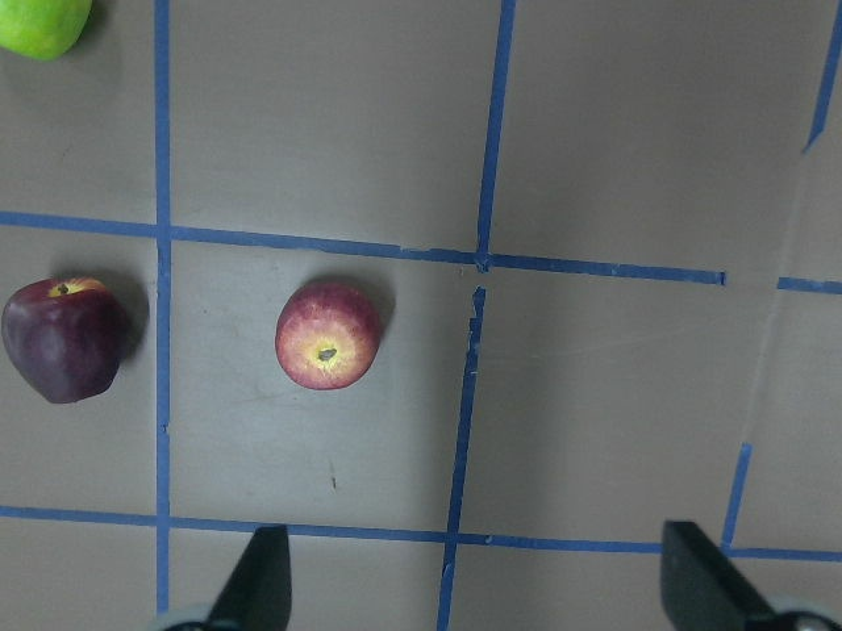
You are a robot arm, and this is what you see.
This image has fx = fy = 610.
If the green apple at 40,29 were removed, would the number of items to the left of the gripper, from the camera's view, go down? Yes.
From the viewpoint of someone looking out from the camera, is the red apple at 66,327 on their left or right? Left.
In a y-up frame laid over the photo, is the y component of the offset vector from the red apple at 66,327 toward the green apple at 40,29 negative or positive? Positive.
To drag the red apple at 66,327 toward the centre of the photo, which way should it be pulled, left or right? Right.
